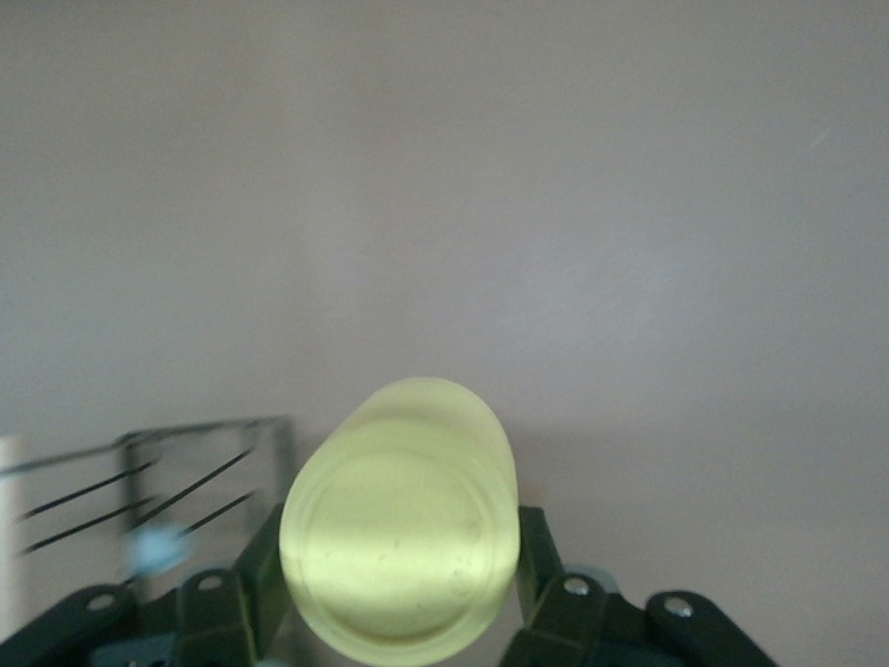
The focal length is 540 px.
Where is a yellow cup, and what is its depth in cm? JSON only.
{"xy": [399, 521], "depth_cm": 12.6}
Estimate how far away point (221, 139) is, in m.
0.42
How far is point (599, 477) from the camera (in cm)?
37.7
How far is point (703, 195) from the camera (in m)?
0.38
